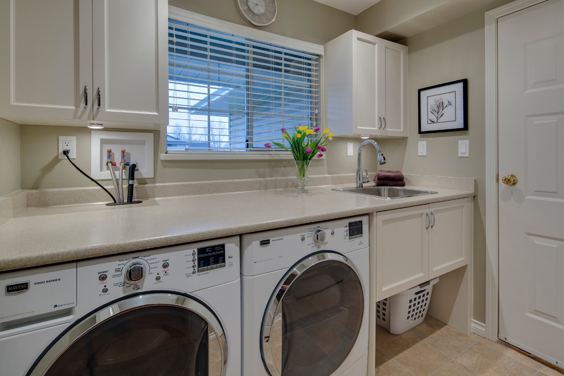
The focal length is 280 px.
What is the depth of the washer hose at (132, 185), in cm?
152.4
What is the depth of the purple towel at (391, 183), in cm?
232.4
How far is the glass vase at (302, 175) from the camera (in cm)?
196.6
